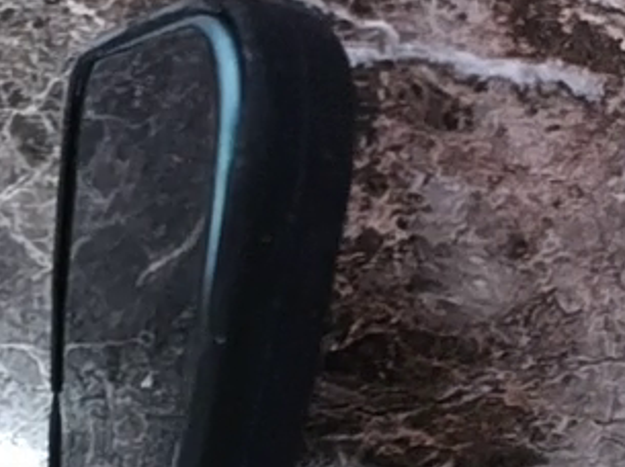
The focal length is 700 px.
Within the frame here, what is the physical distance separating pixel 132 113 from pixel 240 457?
0.067 meters

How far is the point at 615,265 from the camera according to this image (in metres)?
0.112

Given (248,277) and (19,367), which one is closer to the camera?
(248,277)

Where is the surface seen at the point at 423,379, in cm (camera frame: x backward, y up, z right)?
(-11.9, -2.5, 2.0)

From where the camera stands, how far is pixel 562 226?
0.370 feet

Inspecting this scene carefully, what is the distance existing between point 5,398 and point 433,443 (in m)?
0.086

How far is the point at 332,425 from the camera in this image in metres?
0.122

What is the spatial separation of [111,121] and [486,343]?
7.4cm

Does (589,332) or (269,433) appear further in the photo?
(589,332)

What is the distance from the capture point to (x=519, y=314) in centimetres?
11.6

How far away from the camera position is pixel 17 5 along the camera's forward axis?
0.122 m

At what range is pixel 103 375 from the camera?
0.122m

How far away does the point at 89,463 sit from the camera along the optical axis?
4.94 inches

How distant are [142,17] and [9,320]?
6.5 centimetres

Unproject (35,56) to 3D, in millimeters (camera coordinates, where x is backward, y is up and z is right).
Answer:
(-123, 34, -51)

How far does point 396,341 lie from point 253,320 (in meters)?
0.058

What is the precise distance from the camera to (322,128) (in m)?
0.066

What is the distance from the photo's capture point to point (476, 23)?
111 millimetres

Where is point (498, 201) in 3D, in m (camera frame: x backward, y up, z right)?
(-0.114, 0.005, 0.031)

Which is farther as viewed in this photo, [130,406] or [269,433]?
[130,406]

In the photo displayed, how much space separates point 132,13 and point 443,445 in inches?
3.72
